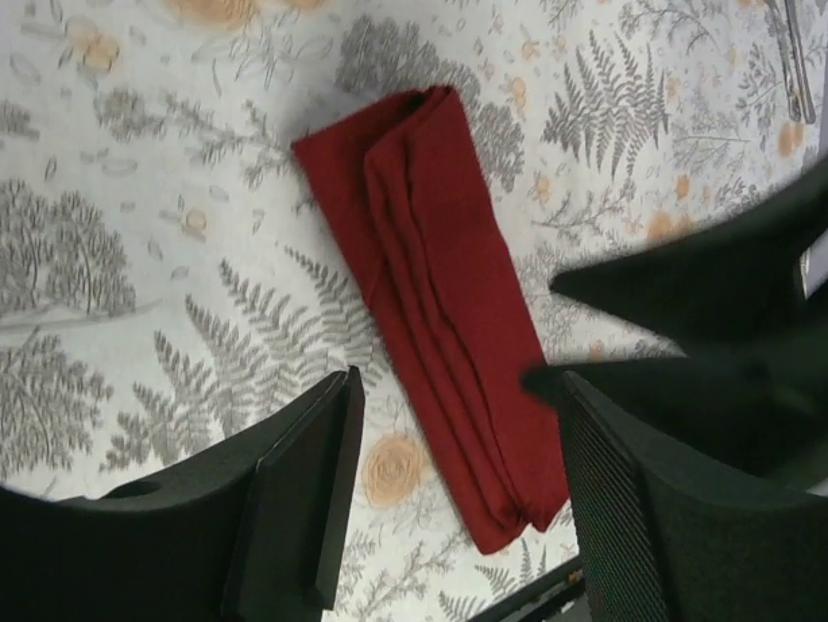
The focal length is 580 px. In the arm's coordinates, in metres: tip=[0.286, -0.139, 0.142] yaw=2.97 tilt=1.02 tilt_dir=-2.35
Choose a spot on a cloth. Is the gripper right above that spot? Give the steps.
Cloth: pixel (391, 166)
Where the gripper would land: (246, 325)
Offset right in the image ≈ 0.059 m
Offset up in the image ≈ 0.069 m
Image right, in the arm's axes = (cos(yaw), sin(yaw)) = (cos(2.97), sin(2.97)) = (-0.985, 0.171)
Image up, in the arm's axes = (-sin(yaw), cos(yaw)) = (-0.171, -0.985)
Move = offset right × image right + offset up × image up = 0.059 × (-0.985, 0.171) + 0.069 × (-0.171, -0.985) = (-0.070, -0.058) m
New position = tip + move = (0.286, -0.139) + (-0.070, -0.058) = (0.216, -0.197) m
Length of the move = √((-0.070)² + (-0.058)²) = 0.091 m
Lined up (within 0.02 m)? 0.091 ≥ 0.02, so no
